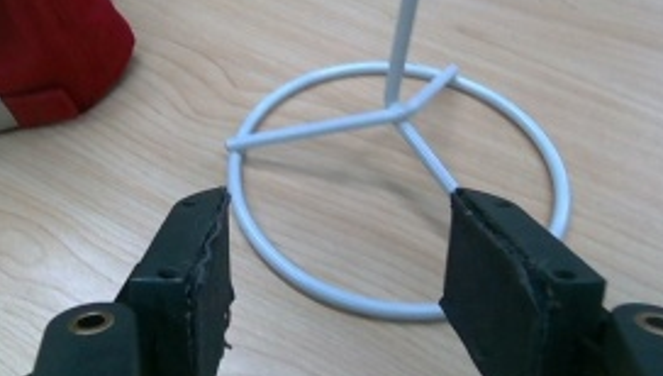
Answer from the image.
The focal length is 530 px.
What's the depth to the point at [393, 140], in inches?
9.2 inches
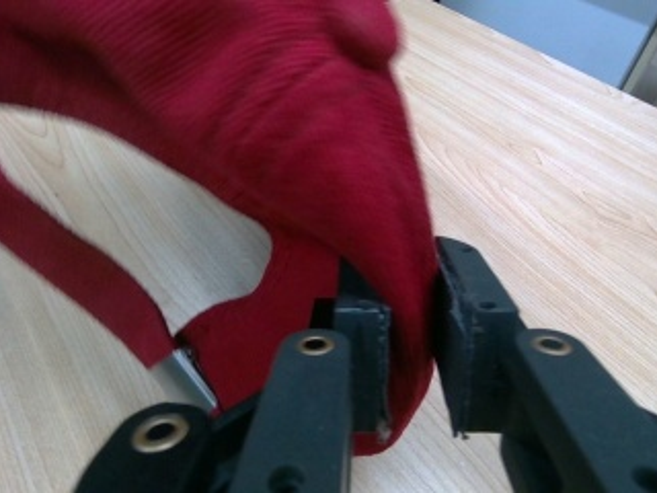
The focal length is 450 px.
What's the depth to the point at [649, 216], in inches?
11.5 inches
